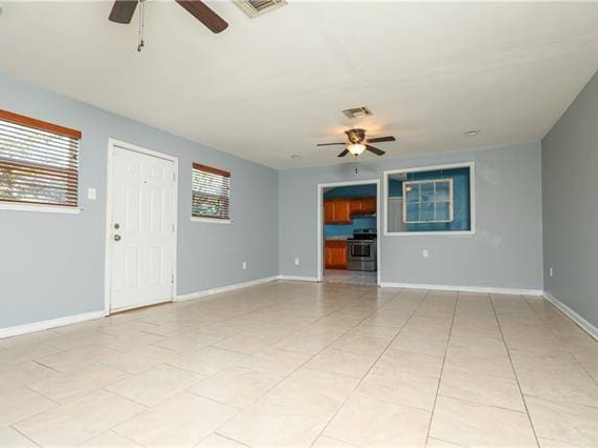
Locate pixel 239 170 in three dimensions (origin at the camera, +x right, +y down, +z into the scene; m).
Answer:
(-1.11, -0.99, 6.19)

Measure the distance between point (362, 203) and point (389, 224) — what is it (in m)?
3.10

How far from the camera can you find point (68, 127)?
11.4ft

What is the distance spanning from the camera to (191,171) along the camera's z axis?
16.7 ft

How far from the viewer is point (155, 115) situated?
4.03 meters

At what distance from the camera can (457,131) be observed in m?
4.73

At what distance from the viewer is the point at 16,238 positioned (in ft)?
10.0

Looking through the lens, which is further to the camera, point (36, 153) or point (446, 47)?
point (36, 153)

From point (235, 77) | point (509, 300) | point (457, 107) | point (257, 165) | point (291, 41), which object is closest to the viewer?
point (291, 41)

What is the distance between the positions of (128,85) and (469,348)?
155 inches

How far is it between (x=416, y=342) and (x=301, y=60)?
2.62m

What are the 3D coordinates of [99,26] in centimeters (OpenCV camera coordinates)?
(-140, -139, 231)

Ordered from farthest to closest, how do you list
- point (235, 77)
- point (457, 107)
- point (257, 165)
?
point (257, 165), point (457, 107), point (235, 77)

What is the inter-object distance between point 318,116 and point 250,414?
3.34 meters

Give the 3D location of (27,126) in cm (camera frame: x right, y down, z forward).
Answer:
(-261, -94, 316)

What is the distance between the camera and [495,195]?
555cm

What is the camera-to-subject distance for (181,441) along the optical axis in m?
1.49

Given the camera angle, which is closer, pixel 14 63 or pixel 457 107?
pixel 14 63

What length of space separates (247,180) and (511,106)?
14.1 feet

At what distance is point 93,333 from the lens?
314cm

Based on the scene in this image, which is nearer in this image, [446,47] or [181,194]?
[446,47]

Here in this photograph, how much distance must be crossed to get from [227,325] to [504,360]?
2.48 m

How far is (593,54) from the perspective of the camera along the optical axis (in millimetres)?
2726
